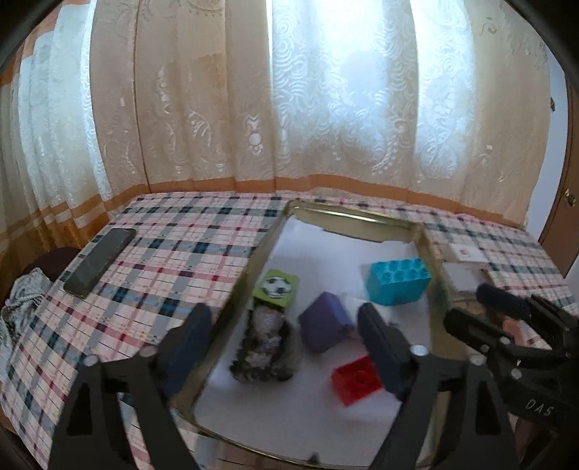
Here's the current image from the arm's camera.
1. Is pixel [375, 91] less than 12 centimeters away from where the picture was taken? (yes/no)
no
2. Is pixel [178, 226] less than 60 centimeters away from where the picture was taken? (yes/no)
yes
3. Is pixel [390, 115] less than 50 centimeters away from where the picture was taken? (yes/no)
yes
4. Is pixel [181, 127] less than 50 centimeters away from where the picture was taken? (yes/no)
yes
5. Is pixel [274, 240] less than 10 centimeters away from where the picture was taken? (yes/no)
no
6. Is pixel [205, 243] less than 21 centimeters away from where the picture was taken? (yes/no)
no
